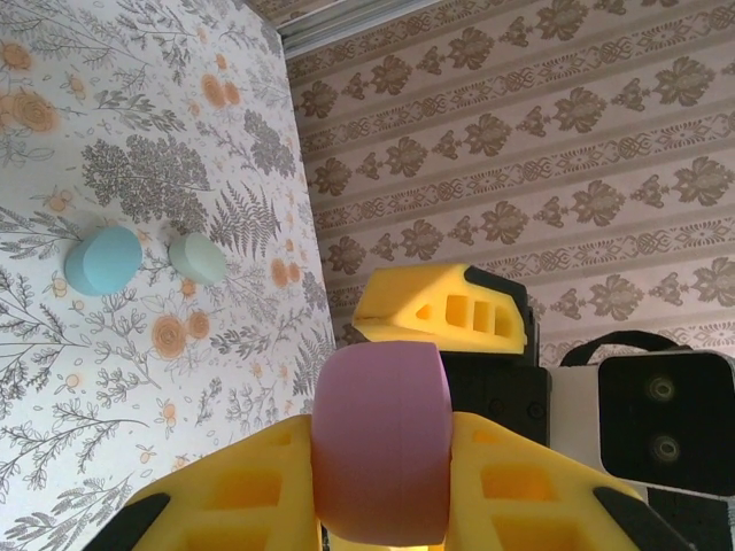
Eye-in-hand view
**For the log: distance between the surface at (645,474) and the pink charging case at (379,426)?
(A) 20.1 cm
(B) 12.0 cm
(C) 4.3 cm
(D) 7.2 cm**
(B)

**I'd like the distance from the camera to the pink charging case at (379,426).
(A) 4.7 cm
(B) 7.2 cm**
(B)

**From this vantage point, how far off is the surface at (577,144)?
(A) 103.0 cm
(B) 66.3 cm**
(B)

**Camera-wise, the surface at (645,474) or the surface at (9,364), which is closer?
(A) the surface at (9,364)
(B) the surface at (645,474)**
(B)

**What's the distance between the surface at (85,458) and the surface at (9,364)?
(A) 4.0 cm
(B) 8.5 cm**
(B)

